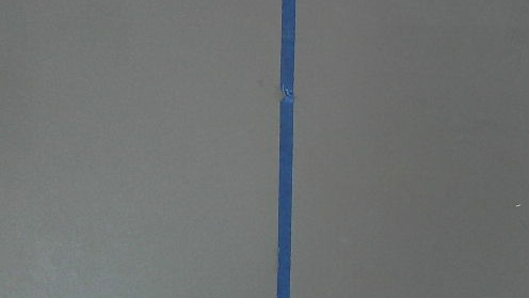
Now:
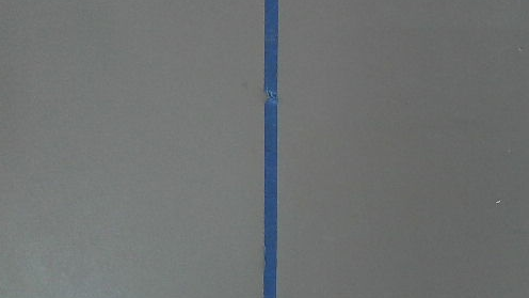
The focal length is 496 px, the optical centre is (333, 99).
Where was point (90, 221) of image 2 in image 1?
[100, 220]
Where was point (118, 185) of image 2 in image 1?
[130, 183]
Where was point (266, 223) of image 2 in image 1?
[280, 224]
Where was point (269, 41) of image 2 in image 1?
[286, 37]
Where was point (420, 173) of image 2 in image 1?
[439, 175]
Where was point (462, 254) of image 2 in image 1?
[480, 259]
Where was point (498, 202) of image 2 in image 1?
[518, 206]
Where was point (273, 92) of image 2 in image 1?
[289, 90]
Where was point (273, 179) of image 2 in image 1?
[288, 180]
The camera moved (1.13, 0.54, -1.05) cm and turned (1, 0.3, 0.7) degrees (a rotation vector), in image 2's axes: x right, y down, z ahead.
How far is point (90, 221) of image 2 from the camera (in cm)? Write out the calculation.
Same point in image 1: (100, 220)
Lens distortion: small
Corrected for the turn = (100, 220) rotated by (-1, -0.3, -0.7) degrees = (97, 232)
Disparity in y = 232 - 221 = 11 px
Pixels from centre = 232 - 99 = 133 px
Depth = (focal length · move down - pixels from centre · move ahead) / disparity = (496 · 0.54 - 133 · (-1.05)) / 11 = (267.84 - (-139.65)) / 11 = 407.49 / 11 = 37.0 cm
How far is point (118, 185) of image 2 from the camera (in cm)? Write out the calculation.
Same point in image 1: (130, 183)
Lens distortion: small
Corrected for the turn = (130, 183) rotated by (-1, -0.3, -0.7) degrees = (127, 195)
Disparity in y = 195 - 185 = 10 px
Pixels from centre = 195 - 99 = 96 px
Depth = (focal length · move down - pixels from centre · move ahead) / disparity = (496 · 0.54 - 96 · (-1.05)) / 10 = (267.84 - (-100.8)) / 10 = 368.64 / 10 = 36.9 cm
